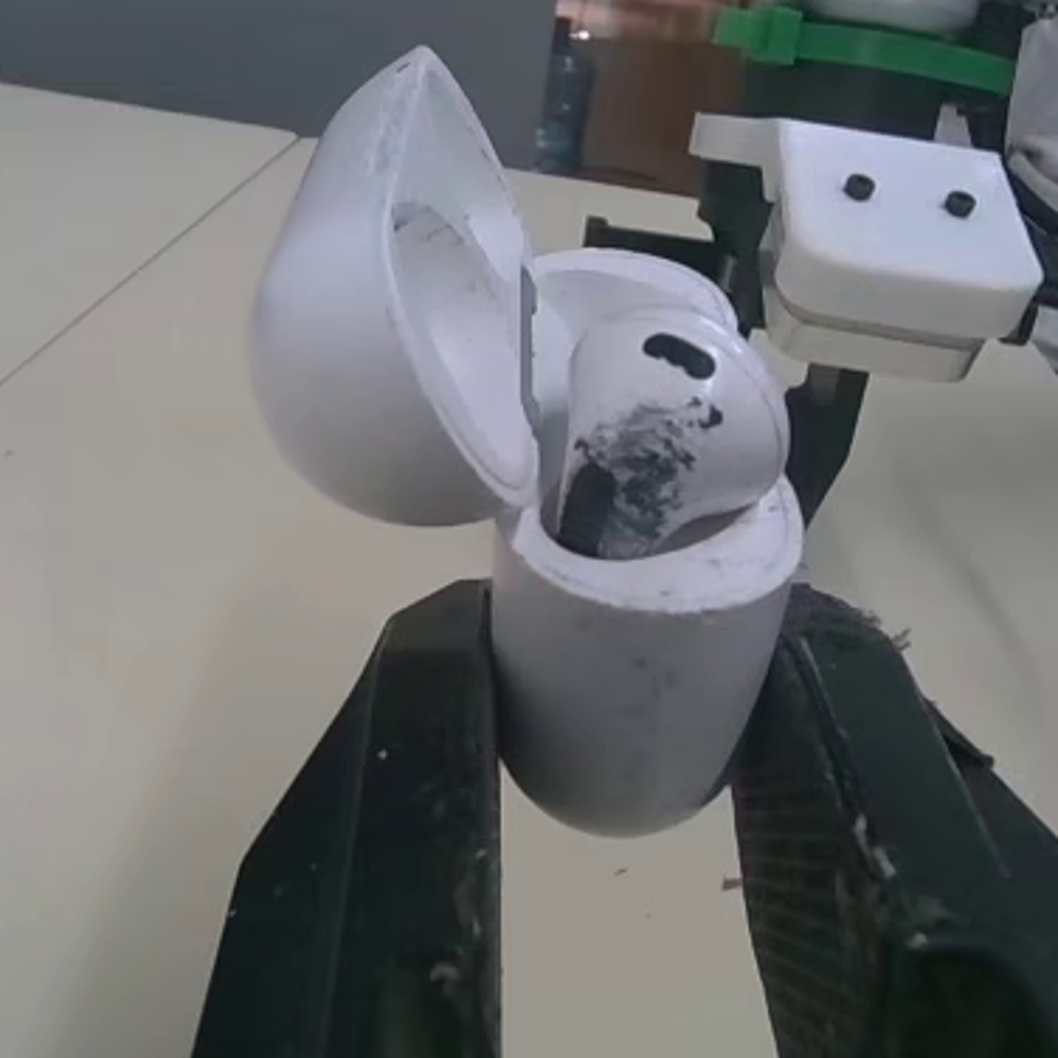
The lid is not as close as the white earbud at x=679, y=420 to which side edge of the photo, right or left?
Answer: right
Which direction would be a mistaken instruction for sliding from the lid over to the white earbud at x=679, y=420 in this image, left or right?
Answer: left
